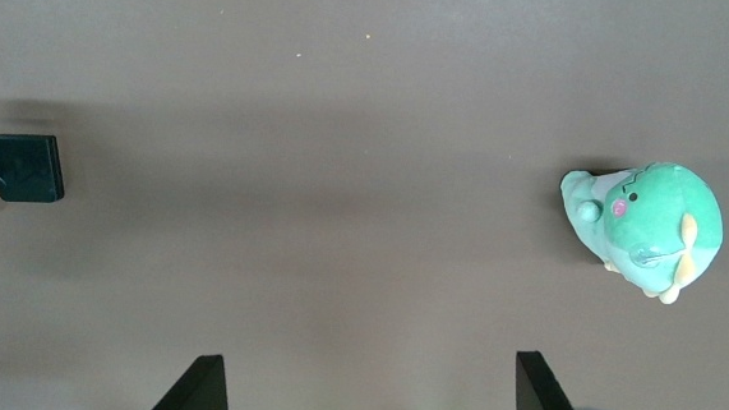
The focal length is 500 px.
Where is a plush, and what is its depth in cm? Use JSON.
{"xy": [649, 221], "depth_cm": 44.4}
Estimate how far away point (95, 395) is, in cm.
71.0
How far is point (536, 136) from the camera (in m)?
0.593
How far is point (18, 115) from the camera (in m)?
0.599
